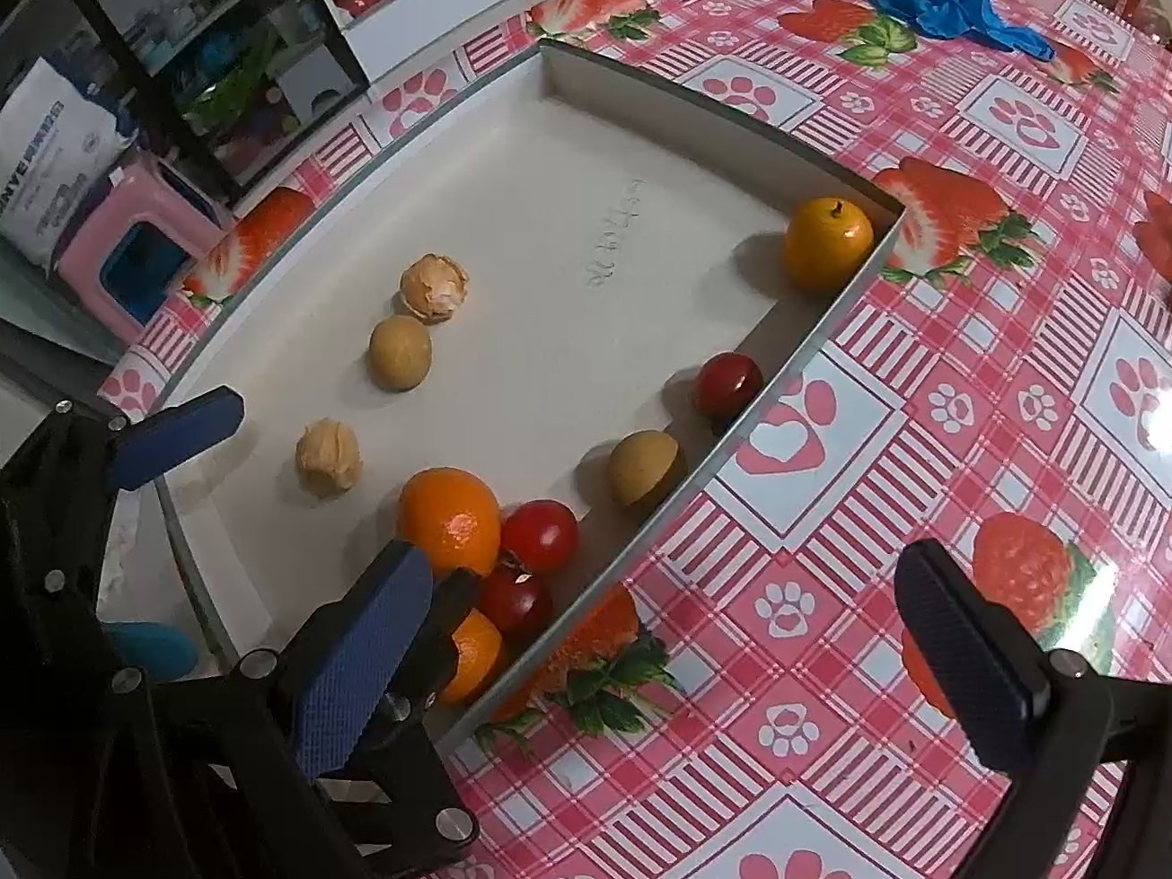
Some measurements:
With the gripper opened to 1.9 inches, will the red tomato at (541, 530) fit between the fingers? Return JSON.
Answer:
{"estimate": true}
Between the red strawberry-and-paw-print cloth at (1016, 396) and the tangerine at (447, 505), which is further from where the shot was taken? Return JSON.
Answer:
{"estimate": "red strawberry-and-paw-print cloth"}
